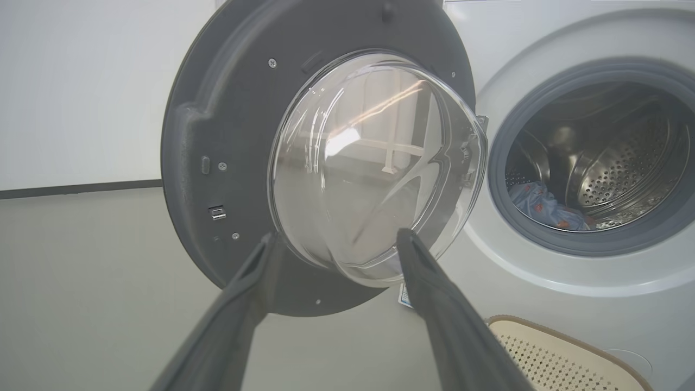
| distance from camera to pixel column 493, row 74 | 41.7 centimeters |
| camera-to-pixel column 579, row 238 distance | 47.2 centimeters |
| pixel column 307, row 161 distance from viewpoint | 25.5 centimeters |
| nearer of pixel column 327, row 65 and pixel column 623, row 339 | pixel column 327, row 65 |
